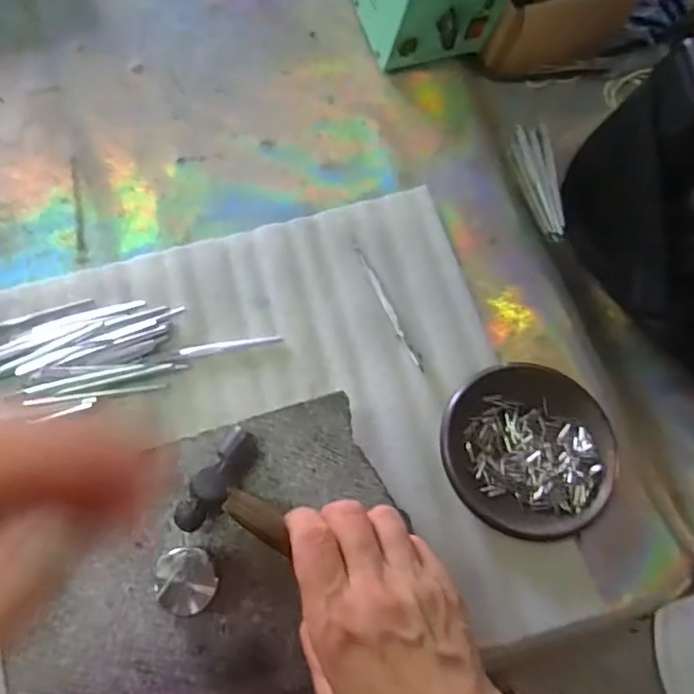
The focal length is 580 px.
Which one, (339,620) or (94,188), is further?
(94,188)

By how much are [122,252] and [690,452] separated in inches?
17.43

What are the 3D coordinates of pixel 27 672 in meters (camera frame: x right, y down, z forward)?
(-0.177, 0.180, 0.302)

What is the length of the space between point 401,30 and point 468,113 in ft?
0.305

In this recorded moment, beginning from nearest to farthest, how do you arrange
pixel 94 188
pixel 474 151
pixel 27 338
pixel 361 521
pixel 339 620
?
pixel 339 620, pixel 361 521, pixel 27 338, pixel 94 188, pixel 474 151

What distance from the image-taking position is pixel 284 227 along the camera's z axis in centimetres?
45.4

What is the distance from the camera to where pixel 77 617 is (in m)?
0.315

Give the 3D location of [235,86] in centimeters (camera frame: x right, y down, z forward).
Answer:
(-10.1, -23.3, 50.4)

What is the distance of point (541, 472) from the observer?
41.3 centimetres

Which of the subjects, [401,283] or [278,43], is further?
[278,43]

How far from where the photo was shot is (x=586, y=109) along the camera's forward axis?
531mm

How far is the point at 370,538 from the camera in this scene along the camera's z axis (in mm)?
293

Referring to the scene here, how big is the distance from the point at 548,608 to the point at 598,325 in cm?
21.0

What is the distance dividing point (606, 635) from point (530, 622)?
0.602 metres

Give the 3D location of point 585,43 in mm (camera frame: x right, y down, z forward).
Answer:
(201, -262, 527)

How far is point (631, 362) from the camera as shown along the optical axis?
0.466 m

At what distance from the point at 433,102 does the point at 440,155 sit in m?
0.057

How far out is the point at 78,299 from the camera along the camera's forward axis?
422mm

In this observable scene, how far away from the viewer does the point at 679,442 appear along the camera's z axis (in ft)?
1.479

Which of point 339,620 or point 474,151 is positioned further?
point 474,151

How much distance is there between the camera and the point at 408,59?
1.640 feet

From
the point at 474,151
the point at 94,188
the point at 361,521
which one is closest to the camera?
the point at 361,521

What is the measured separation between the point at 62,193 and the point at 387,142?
27.2 centimetres
